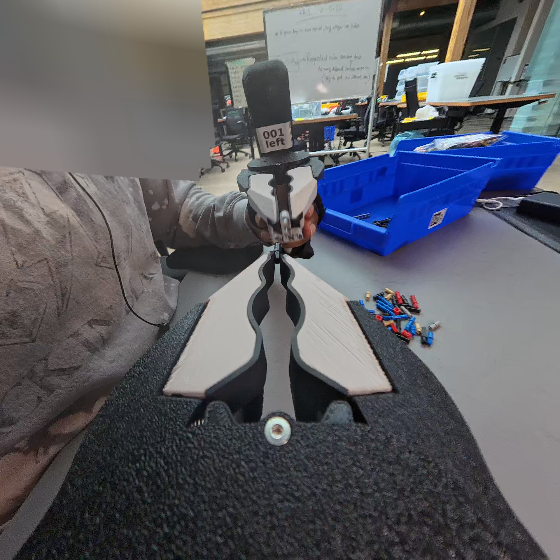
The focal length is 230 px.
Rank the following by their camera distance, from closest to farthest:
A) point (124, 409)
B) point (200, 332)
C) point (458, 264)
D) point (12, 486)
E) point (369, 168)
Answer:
point (124, 409) < point (200, 332) < point (12, 486) < point (458, 264) < point (369, 168)

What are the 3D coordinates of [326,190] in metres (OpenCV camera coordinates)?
(0.098, -0.190, 0.496)

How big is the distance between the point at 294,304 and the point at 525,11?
808.0 cm

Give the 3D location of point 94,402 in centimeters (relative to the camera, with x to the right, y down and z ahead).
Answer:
(-16.9, 11.1, 21.4)

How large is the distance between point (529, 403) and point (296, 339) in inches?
9.51

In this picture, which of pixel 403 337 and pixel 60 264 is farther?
pixel 403 337

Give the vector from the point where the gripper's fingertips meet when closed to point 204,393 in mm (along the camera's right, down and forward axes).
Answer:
(-20, 45, -90)

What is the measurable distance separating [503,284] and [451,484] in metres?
0.372

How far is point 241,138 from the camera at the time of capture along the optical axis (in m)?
4.956

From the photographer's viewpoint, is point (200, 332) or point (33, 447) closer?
point (200, 332)

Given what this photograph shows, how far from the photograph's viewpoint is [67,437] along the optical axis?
200 millimetres

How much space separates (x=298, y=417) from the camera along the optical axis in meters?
0.200

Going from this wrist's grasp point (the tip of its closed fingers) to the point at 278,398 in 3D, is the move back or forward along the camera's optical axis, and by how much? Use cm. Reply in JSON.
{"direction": "forward", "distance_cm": 6.3}

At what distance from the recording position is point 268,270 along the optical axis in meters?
0.123

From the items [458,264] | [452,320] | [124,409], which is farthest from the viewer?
[458,264]

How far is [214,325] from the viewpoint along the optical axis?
0.084 metres

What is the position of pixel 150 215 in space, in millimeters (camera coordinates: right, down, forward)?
(-225, -112, 407)

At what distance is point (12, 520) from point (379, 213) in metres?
0.634

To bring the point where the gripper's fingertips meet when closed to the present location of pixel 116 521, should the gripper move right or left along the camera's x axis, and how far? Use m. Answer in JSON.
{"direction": "left", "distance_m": 0.028}

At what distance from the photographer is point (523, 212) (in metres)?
0.463

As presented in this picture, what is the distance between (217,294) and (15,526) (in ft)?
0.761

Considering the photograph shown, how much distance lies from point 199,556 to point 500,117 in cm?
379.3

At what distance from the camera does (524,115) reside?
13.893 feet

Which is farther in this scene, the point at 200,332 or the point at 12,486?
the point at 12,486

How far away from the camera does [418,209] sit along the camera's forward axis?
35.7cm

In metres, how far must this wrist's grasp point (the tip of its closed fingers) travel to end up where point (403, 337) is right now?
0.179

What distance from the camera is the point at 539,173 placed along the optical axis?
0.535 meters
